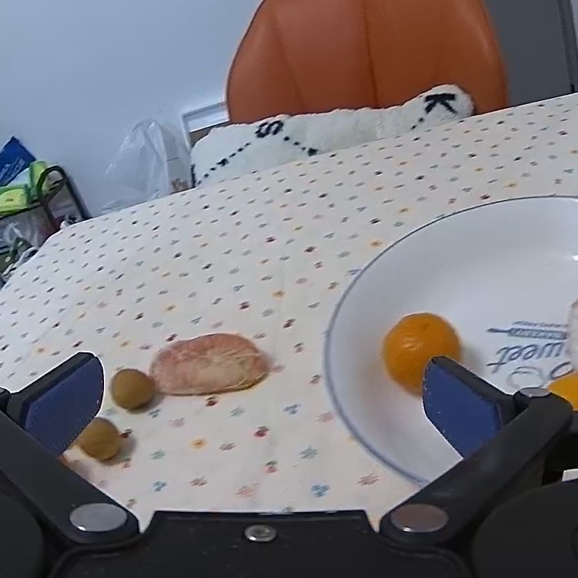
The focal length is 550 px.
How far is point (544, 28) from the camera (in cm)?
154.5
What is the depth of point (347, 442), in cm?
25.3
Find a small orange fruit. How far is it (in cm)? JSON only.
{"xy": [417, 339], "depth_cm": 24.6}
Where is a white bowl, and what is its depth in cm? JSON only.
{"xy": [502, 269], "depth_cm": 30.1}
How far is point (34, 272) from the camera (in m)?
0.564
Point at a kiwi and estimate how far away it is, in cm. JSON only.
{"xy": [132, 388], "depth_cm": 31.8}
